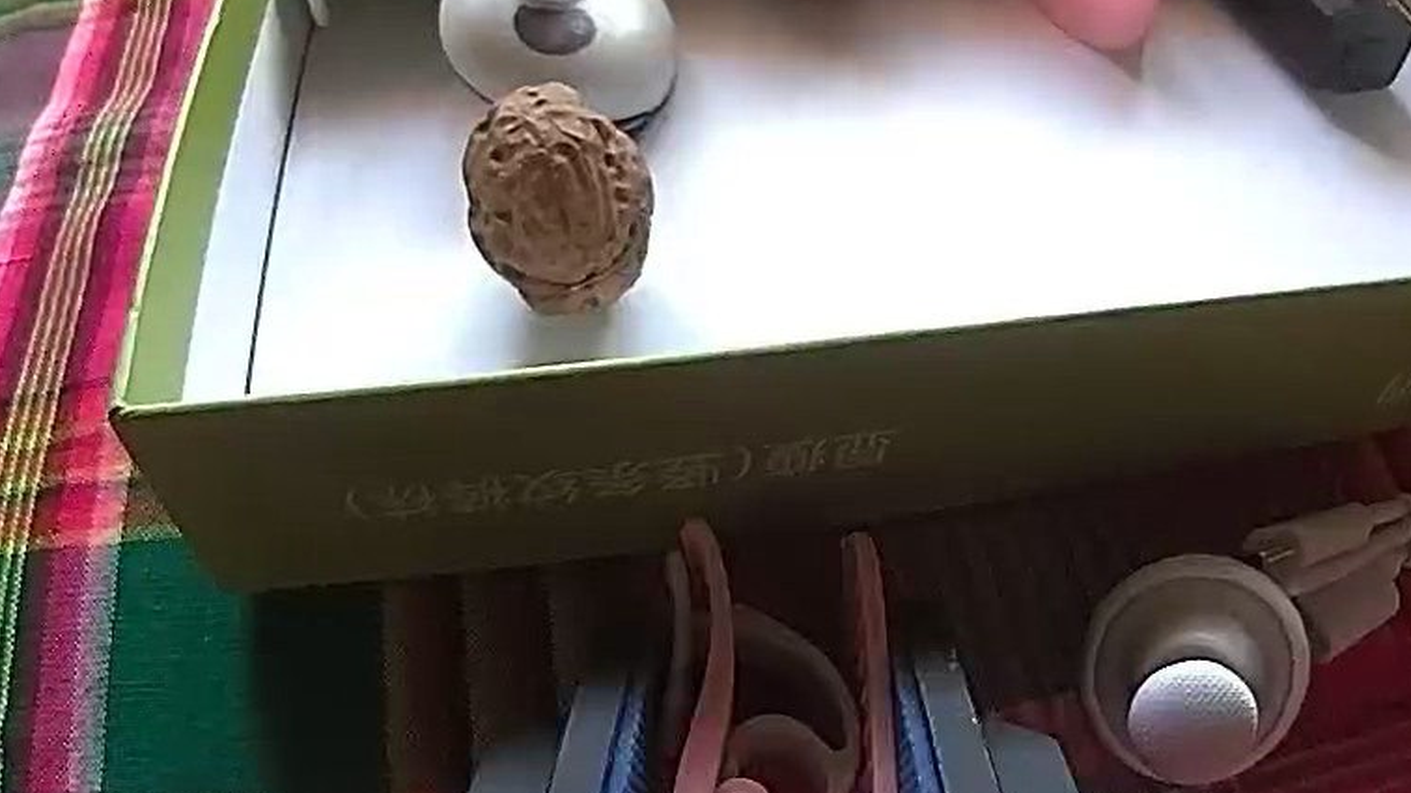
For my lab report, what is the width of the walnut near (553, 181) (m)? roughly 0.023 metres
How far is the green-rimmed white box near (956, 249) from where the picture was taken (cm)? roughly 17.0 centimetres
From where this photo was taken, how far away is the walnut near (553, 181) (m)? roughly 0.137 metres
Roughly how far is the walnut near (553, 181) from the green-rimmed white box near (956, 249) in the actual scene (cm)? roughly 6.3 centimetres
